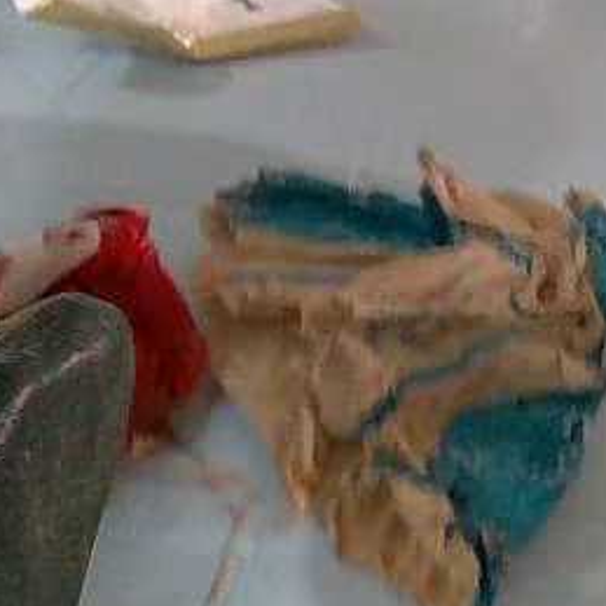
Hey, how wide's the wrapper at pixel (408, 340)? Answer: I'd estimate 9.5 cm.
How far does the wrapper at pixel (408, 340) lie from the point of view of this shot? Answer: Looks like 20.7 cm.
